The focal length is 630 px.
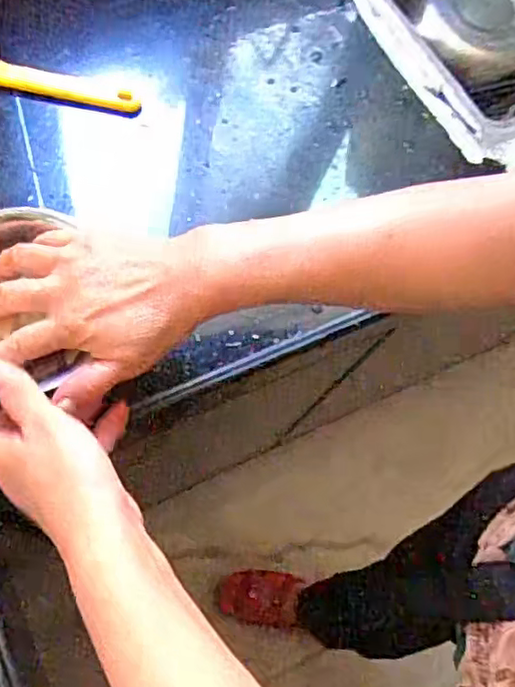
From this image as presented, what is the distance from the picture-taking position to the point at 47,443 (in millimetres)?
302

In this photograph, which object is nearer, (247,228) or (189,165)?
(247,228)

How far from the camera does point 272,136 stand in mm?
519

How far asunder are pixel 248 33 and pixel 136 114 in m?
0.13

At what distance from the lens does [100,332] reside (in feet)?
1.13

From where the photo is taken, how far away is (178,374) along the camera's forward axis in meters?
0.43

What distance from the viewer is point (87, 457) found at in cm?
30.5

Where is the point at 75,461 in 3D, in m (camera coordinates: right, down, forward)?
(-0.092, 0.058, 0.302)

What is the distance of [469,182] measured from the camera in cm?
36.9

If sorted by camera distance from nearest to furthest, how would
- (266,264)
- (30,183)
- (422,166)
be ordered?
1. (266,264)
2. (30,183)
3. (422,166)

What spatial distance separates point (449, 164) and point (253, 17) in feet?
0.70

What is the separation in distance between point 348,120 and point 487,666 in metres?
0.40

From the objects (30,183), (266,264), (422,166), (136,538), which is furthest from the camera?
(422,166)

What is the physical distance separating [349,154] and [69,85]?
23.5cm

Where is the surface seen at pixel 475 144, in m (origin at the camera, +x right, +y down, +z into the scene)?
(0.176, -0.167, 0.552)

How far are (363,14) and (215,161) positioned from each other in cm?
21.8

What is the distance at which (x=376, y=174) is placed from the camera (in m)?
0.53

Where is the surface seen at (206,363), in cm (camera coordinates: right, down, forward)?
(-3.9, 1.4, 44.0)

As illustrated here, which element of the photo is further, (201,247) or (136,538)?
(201,247)

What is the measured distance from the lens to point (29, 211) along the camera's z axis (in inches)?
15.21

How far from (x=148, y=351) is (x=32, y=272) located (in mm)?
89

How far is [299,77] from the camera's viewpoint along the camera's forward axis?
54.0cm
